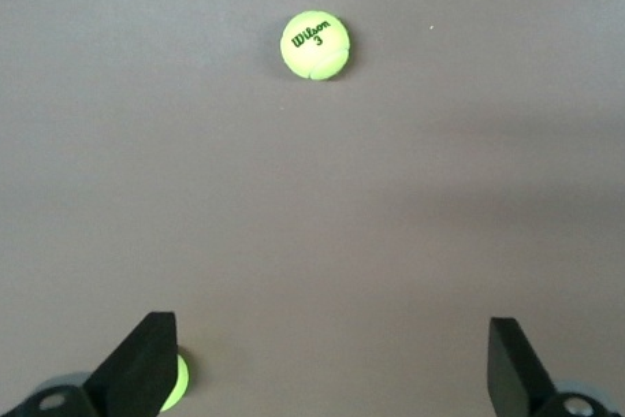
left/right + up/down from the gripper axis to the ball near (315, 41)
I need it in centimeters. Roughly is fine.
4 centimeters to the left / 13 centimeters up
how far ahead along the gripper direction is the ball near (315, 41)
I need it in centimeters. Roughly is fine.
36 centimeters
